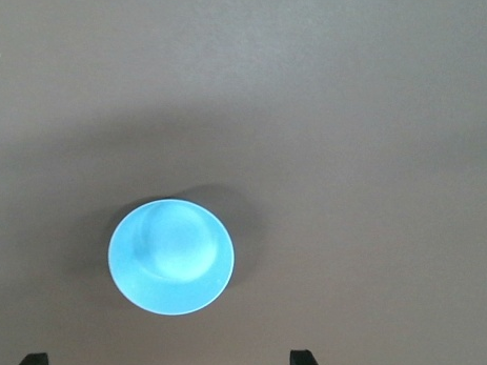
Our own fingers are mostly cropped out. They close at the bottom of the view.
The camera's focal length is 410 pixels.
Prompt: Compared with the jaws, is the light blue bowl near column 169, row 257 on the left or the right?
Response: left

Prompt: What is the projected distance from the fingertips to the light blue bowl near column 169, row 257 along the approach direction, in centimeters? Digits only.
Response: 26.5

